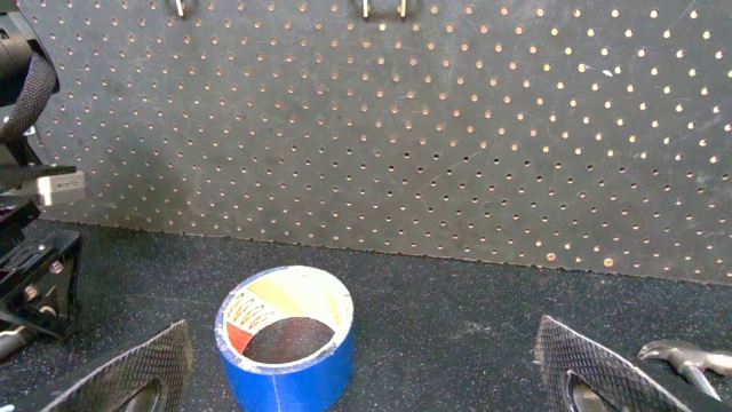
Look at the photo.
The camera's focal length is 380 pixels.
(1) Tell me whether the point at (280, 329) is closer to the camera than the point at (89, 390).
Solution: no
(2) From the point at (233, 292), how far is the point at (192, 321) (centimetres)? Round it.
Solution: 7 cm
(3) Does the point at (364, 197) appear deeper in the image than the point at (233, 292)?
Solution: yes
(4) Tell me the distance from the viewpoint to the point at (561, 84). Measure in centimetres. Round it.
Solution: 29 cm
